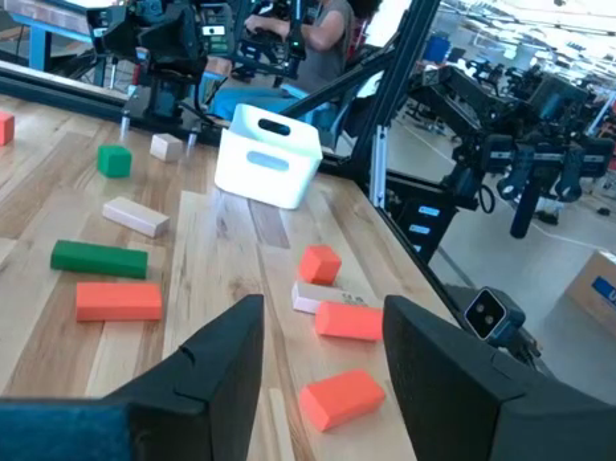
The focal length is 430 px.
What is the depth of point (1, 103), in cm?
60.6
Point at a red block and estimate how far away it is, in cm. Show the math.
Location: (339, 398)
Opposite edges: (333, 376), (349, 418)
Size in the image = sqrt((349 - 333)^2 + (418 - 376)^2) = 45 px
Physical size ≈ 3.2 cm
Depth = focal length * physical size / size in the image = 430 * 3.2 / 45 = 30.6 cm
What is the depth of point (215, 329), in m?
0.08
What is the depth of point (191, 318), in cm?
35.1
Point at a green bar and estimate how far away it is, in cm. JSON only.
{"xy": [74, 257], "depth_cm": 35.3}
